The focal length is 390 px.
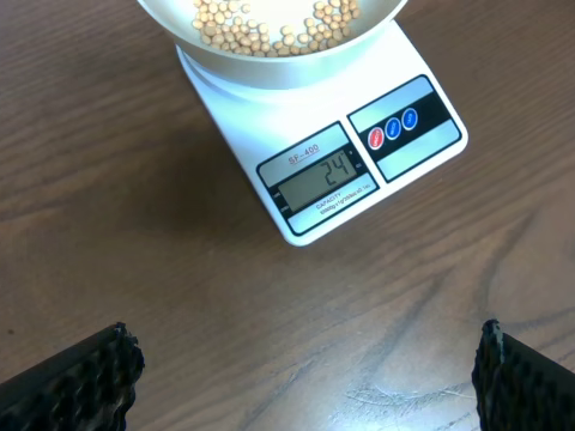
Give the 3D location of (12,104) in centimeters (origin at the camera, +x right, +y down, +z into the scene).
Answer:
(-20.2, -8.2, 29.7)

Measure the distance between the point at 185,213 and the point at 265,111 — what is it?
9.0cm

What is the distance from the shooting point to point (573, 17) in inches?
11.94

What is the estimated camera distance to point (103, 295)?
267 millimetres

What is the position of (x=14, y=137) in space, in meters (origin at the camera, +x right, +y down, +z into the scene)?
(-0.196, -0.057, 0.291)

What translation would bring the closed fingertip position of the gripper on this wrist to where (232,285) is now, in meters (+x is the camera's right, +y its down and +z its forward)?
(-0.042, 0.014, 0.171)

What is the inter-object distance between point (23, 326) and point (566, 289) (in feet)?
1.213

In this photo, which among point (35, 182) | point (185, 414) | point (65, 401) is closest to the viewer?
point (65, 401)

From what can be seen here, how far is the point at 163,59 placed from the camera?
30.2 cm

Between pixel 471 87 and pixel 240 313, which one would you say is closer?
pixel 240 313

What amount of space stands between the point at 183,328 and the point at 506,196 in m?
0.245

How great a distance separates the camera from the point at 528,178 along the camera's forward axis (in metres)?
0.277

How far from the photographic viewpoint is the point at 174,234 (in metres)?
0.274

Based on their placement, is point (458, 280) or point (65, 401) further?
point (458, 280)

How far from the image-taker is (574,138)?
282mm

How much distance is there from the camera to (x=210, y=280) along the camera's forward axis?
26.8 cm

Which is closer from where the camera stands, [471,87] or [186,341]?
[186,341]

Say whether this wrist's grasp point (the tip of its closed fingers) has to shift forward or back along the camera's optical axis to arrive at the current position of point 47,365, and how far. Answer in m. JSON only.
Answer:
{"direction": "back", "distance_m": 0.020}

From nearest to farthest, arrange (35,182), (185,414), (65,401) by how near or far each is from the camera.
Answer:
(65,401)
(185,414)
(35,182)

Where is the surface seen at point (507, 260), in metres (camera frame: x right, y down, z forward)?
(0.156, 0.032, 0.265)

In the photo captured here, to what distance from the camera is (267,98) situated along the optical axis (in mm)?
259

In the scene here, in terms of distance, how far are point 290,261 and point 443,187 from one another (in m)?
0.123

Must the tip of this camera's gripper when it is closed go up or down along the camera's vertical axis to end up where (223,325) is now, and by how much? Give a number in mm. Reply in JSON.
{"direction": "down", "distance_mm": 39}

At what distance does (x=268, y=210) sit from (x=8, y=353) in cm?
19.2

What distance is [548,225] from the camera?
0.269m

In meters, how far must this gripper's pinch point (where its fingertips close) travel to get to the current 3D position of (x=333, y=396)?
0.179
